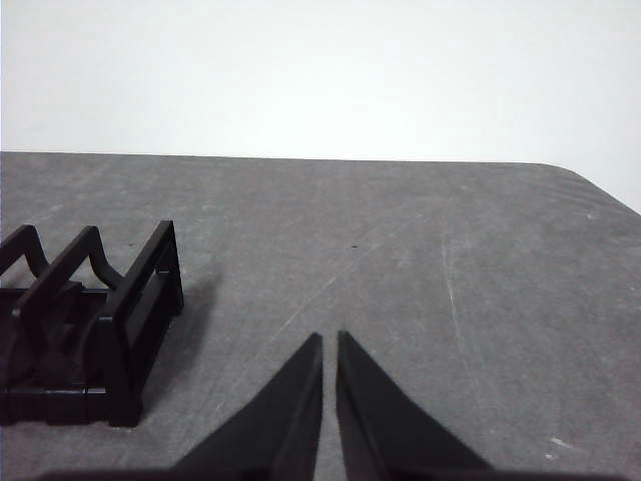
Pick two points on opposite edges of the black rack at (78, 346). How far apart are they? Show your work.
Physical span ≈ 13.0 cm
Edges: (91, 226), (91, 421)
Apparent span = 421 - 226 = 195 px
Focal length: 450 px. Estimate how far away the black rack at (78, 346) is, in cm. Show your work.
Distance from the camera = focal length · physical span / apparent span = 450 · 13.0 / 195 = 30.0 cm
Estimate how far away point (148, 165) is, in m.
0.66
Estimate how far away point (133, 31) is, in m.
0.63
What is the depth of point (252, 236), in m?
0.48
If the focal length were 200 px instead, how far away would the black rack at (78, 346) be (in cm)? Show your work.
Distance from the camera = focal length · physical span / apparent span = 200 · 13.0 / 195 = 13.3 cm
